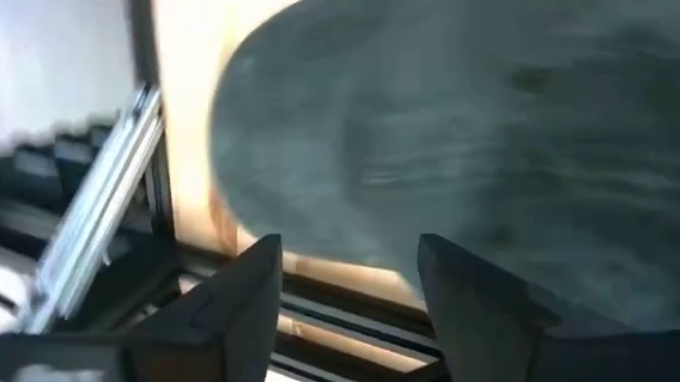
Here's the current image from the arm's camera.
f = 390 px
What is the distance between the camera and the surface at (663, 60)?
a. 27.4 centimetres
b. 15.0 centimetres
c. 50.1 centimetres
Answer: b
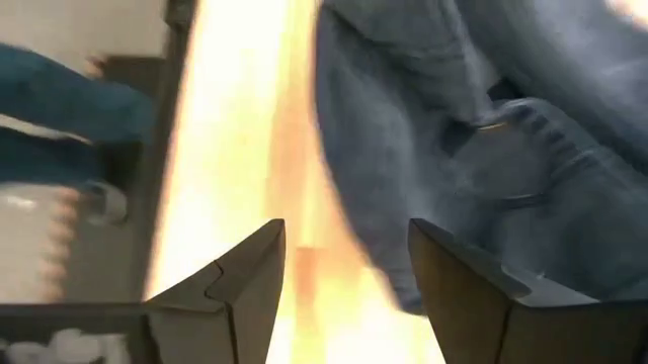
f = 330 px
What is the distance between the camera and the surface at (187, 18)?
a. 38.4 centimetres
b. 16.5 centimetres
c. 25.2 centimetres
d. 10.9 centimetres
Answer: c
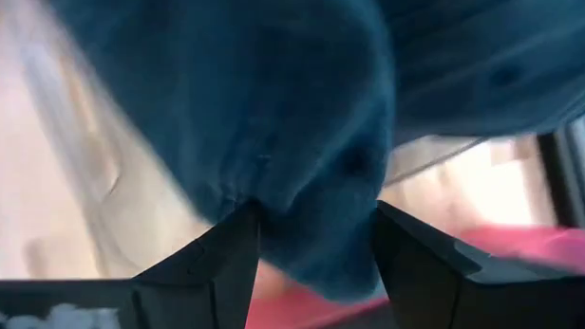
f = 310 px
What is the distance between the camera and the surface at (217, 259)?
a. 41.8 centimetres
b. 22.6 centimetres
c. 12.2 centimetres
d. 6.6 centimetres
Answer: d
